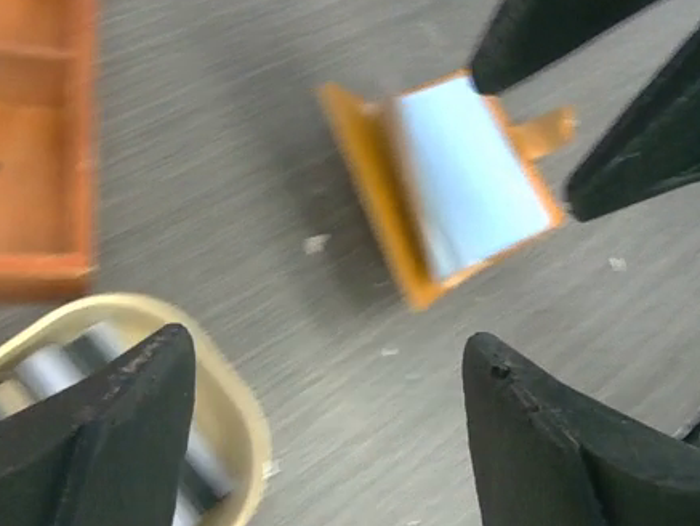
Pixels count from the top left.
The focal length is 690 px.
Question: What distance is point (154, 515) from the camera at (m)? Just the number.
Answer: 0.116

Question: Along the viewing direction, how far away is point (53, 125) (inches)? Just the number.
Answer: 11.7

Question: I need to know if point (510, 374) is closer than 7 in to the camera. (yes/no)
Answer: yes

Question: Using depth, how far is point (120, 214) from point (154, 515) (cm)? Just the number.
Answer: 20.8

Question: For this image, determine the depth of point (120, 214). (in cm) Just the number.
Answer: 30.2

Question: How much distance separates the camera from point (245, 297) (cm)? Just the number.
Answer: 31.3

